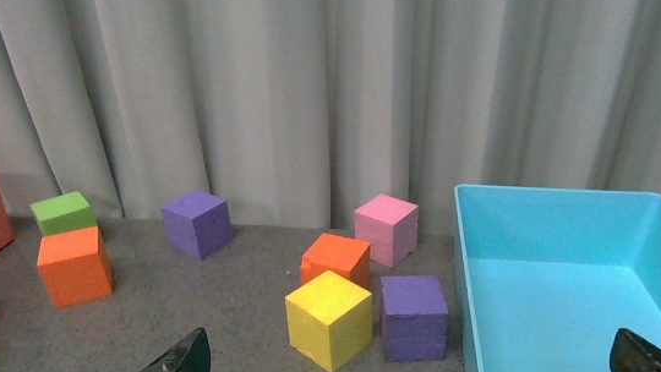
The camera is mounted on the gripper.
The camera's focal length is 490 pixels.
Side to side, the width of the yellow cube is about 9 cm.
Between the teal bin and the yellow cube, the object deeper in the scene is the teal bin.
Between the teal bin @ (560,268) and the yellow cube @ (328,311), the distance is 32 cm.
